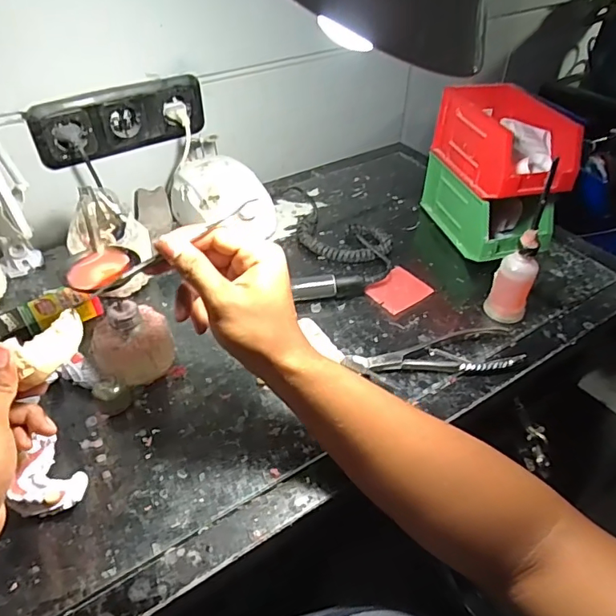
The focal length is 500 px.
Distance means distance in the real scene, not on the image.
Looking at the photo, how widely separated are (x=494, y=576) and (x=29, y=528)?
36.0 cm

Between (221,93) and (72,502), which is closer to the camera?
(72,502)

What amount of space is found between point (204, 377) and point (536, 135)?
47.7 cm

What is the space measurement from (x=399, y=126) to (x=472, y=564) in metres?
0.757

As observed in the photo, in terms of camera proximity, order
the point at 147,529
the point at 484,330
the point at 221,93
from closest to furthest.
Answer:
the point at 147,529 < the point at 484,330 < the point at 221,93

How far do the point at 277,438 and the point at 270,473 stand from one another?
35mm

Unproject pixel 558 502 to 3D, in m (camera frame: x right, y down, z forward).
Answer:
(0.191, 0.148, 0.380)

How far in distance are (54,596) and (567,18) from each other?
124.3 cm

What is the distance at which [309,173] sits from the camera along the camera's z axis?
808mm

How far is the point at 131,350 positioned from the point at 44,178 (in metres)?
0.305

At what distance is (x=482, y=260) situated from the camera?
1.994 ft

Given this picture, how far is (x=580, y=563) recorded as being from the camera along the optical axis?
33.8 cm

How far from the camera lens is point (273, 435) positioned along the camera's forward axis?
0.449 m

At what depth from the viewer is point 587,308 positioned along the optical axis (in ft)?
1.904

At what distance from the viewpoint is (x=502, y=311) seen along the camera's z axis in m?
0.548

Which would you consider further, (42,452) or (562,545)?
(42,452)

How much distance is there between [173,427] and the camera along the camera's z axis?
45.5 centimetres

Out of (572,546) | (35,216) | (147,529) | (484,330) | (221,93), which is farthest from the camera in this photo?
(221,93)

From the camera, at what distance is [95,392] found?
0.455m

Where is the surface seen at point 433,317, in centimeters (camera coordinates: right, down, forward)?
(14.2, 1.0, 56.3)

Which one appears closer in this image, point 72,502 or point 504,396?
point 72,502

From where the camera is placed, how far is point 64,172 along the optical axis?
2.080ft

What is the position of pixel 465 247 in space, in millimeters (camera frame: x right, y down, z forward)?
(202, -78, 639)
